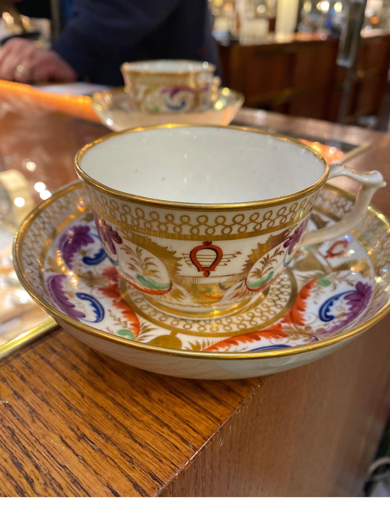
<question>Given the gilt decorated cup rim near (196, 204) and the point at (100, 274), return the one closer to the camera. Reply in plain English.</question>
<answer>That would be the gilt decorated cup rim near (196, 204).</answer>
<question>How far away does the point at (61, 432) sit from the point where this was shot? (Unit: meters) Reply in plain English.</question>
<answer>The camera is 0.189 metres from the point at (61, 432).</answer>
<question>Need depth of the point at (73, 378) from the camera. (Unit: meters) Reply in plain English.</question>
<answer>It's roughly 0.206 metres from the lens.</answer>
<question>What's the camera's distance to the point at (141, 387)? (Unit: meters) Reply in plain English.</question>
<answer>The camera is 0.204 metres from the point at (141, 387).</answer>
<question>Length of the straight line joining the point at (61, 432) and the gilt decorated cup rim near (196, 204)? (Unit: meters) Reply in plain English.</question>
<answer>About 0.096 metres.</answer>
